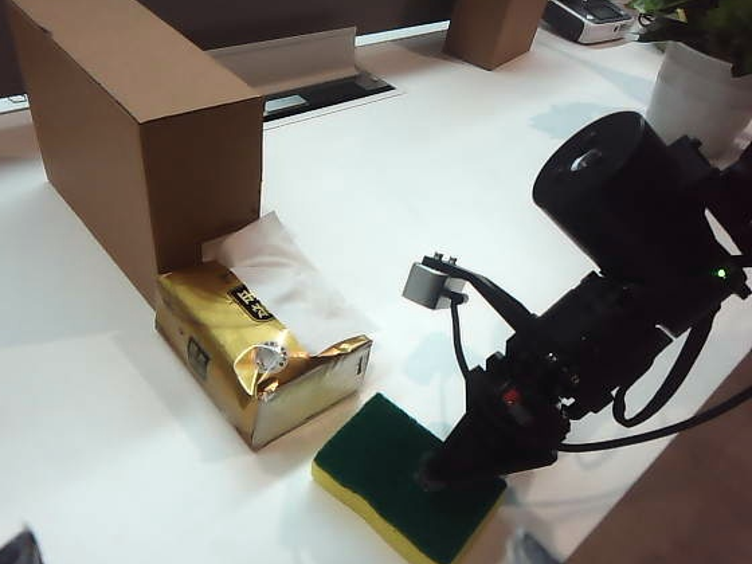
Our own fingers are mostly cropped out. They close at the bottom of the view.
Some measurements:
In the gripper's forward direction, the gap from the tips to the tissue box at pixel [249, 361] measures 26.3 cm.
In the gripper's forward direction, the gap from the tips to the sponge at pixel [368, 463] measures 22.5 cm.
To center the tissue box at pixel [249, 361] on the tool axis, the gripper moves 4.8 cm to the left and 14.0 cm down.
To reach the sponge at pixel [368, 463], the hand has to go right.
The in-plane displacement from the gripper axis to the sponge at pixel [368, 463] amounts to 2.9 cm to the right and 19.1 cm down.
